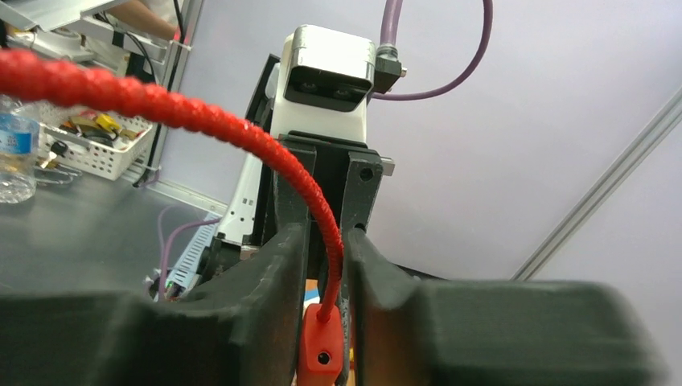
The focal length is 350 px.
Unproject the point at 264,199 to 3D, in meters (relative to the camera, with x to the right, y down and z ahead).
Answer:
(-0.047, 0.005, 0.224)

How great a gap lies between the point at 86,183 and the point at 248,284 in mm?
815

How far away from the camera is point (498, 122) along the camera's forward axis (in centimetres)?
78.8

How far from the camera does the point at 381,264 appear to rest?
0.097 m

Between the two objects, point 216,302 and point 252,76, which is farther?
point 252,76

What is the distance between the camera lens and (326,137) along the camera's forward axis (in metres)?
0.203

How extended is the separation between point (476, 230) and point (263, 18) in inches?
28.44

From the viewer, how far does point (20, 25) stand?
438mm

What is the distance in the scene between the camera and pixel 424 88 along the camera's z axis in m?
0.754

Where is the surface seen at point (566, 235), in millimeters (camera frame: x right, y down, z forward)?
(600, 116, 896)

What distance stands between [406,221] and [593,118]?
1.609 ft

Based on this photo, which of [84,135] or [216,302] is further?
[84,135]

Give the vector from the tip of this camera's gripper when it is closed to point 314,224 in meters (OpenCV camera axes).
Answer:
(-0.008, 0.002, 0.061)

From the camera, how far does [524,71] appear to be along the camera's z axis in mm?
739

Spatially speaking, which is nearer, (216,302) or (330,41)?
(216,302)

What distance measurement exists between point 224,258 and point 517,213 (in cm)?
74.0

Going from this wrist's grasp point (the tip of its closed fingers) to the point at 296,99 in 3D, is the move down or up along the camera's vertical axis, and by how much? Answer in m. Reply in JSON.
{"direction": "up", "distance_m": 0.071}

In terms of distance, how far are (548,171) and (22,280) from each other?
105.2 cm

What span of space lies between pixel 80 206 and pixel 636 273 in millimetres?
1139

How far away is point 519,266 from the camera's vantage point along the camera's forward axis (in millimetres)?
968

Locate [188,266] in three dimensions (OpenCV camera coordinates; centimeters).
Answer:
(-28.3, 14.4, 65.4)

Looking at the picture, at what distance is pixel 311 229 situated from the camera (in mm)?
211

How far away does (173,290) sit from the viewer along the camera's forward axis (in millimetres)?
596

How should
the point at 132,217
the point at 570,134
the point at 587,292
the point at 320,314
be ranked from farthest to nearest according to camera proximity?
the point at 570,134 → the point at 132,217 → the point at 320,314 → the point at 587,292

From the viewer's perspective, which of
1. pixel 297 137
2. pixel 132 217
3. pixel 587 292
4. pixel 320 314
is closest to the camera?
pixel 587 292

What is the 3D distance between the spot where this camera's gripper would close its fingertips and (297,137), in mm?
67

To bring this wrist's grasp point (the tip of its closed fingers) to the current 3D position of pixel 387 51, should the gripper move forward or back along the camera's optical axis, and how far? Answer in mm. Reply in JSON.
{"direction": "forward", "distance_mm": 28}
